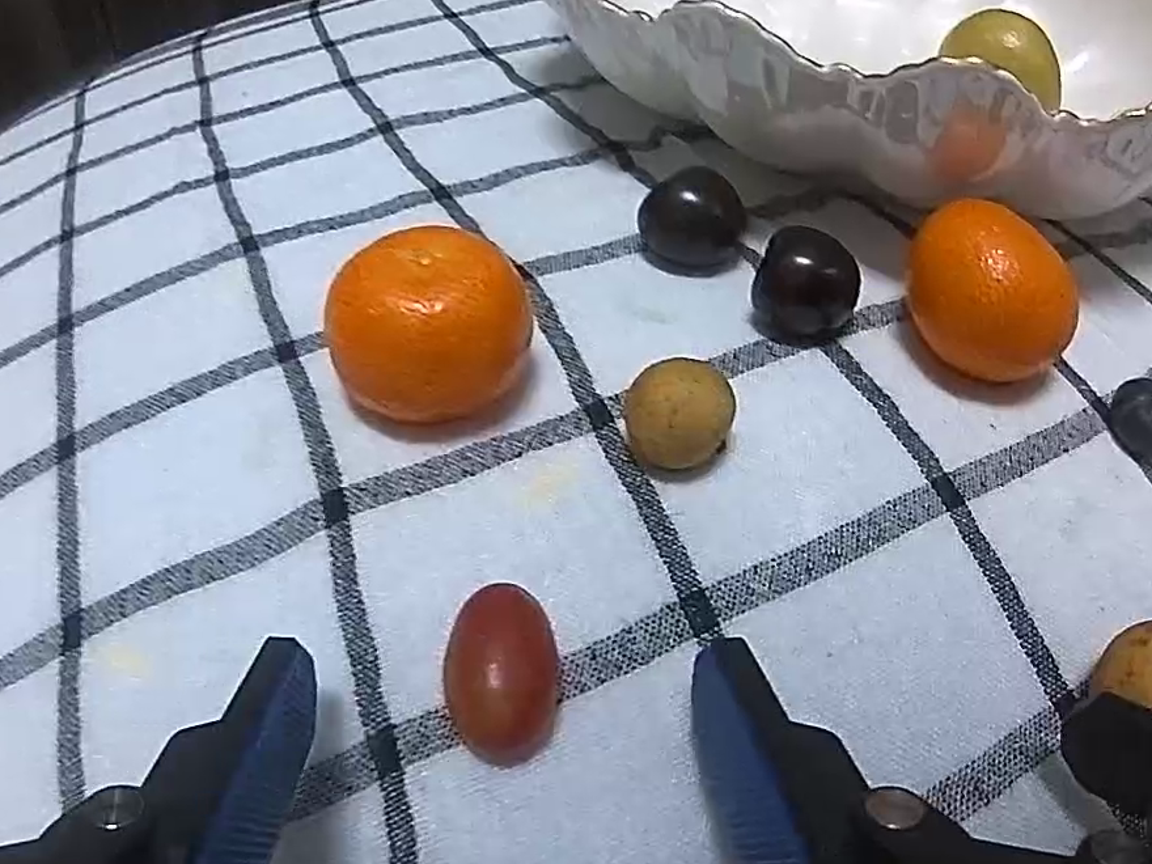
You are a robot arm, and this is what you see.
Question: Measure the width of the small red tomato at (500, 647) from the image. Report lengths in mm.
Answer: Around 18 mm.

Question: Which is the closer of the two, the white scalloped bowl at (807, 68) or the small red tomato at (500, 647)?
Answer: The small red tomato.

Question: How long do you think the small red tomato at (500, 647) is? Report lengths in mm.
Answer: Around 29 mm.

